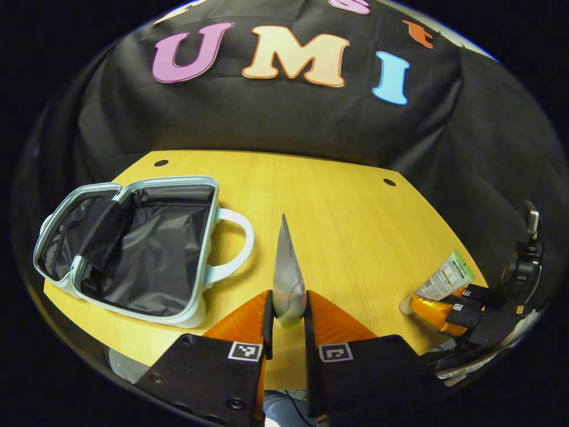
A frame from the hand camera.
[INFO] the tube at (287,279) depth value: 10.8 cm
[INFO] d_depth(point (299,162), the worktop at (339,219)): 22.7 cm
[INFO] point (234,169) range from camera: 55.7 cm
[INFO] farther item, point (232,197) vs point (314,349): point (232,197)
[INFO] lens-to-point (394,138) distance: 62.7 cm
